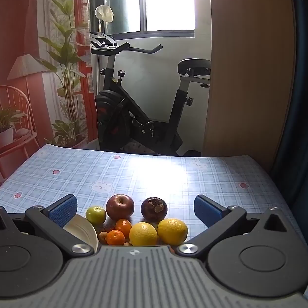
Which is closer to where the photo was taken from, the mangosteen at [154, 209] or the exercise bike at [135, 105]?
mangosteen
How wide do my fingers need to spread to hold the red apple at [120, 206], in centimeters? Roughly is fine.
6
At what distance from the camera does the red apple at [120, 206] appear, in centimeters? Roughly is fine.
37
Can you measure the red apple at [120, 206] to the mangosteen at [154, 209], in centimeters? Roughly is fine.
7
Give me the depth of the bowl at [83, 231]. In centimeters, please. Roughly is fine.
35
